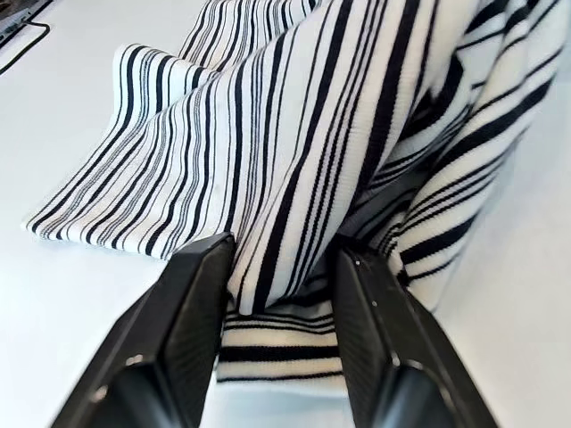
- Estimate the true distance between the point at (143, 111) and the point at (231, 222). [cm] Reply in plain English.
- Around 12.6 centimeters, point to point.
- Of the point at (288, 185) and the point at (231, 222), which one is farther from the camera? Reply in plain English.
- Farther: the point at (231, 222)
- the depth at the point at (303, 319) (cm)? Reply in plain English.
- Maybe 8.7 centimeters.
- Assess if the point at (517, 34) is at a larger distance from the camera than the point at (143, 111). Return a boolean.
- False
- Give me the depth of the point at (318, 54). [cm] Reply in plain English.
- Roughly 8.9 centimeters.
